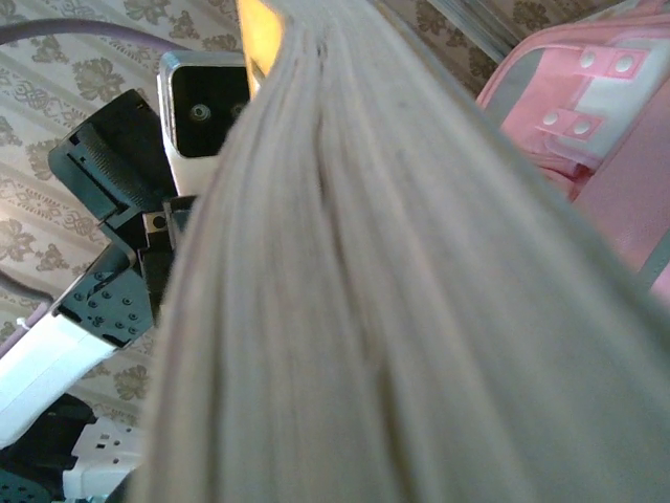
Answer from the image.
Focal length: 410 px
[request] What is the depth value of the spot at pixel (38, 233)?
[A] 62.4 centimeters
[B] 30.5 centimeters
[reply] A
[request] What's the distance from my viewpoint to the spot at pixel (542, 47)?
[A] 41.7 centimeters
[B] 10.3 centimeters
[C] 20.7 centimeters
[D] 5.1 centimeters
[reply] A
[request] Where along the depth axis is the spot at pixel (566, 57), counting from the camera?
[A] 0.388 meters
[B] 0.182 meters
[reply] A
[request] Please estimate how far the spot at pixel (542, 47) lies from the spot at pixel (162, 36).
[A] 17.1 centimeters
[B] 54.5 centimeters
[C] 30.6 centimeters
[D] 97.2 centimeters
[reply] B
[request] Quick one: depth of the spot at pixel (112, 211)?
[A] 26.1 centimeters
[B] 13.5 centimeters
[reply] A
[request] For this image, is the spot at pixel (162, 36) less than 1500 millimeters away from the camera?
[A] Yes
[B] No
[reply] A
